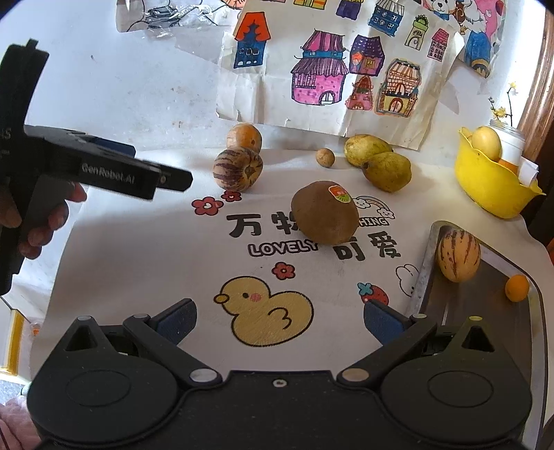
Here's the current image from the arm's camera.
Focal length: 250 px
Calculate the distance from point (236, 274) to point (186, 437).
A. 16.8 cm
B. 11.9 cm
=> A
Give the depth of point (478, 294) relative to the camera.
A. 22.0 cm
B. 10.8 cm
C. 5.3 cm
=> A
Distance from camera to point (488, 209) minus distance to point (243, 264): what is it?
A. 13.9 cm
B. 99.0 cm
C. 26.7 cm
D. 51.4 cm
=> A
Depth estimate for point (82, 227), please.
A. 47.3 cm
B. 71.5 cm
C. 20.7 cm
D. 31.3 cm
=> C
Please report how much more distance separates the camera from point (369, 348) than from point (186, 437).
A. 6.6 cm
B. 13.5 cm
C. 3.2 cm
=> B
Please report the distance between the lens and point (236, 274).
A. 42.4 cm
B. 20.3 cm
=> B
